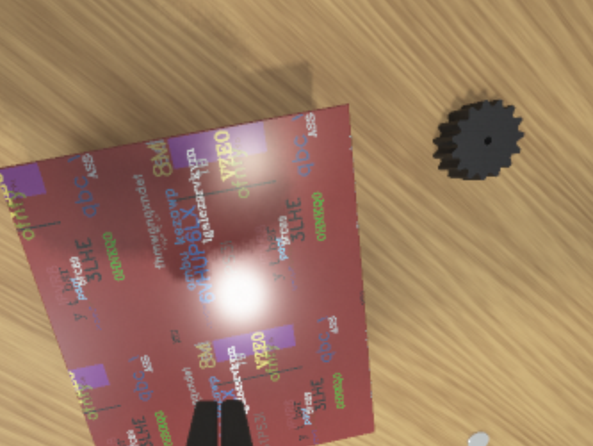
farther of the coin at [478, 441] and the surface at [150, 148] - The coin at [478, 441].
estimated 3D distance, the gear at [478, 140] to the coin at [478, 441] - 27.0 cm.
foreground pick, the box at [203, 284] vs the gear at [478, 140] - The box.
